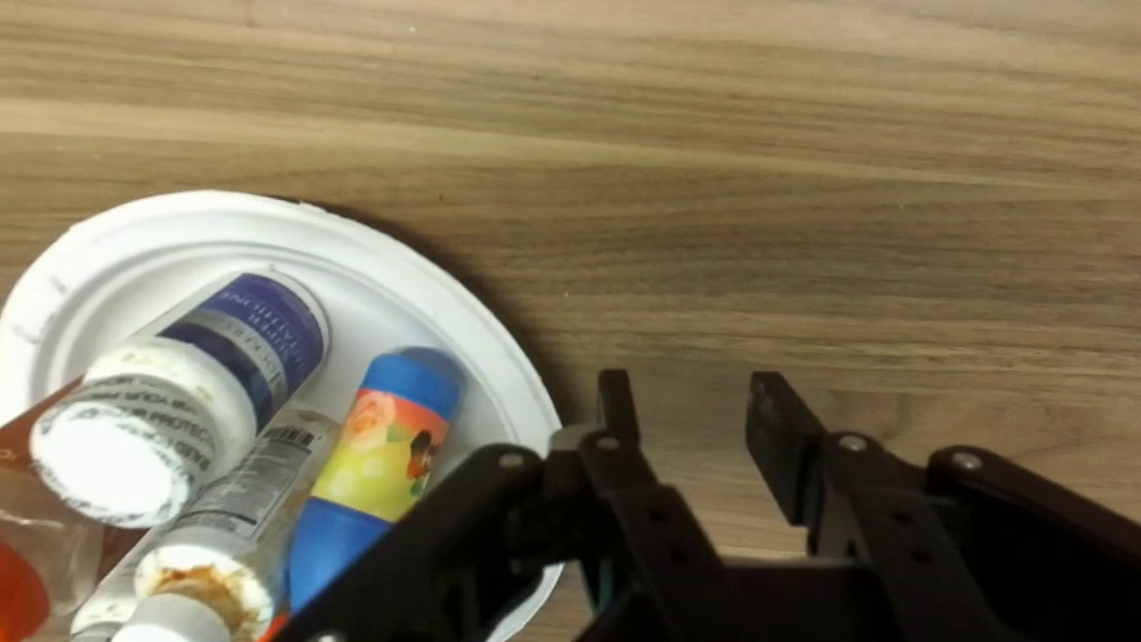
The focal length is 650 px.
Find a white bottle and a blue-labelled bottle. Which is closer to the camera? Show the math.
White bottle: pixel (184, 390), depth ≈ 16.9 cm
Blue-labelled bottle: pixel (374, 475), depth ≈ 20.3 cm
Depths: 16.9 < 20.3
Closer to the camera: white bottle
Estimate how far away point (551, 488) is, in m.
0.120
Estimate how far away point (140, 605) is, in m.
0.178
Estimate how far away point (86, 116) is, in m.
0.212
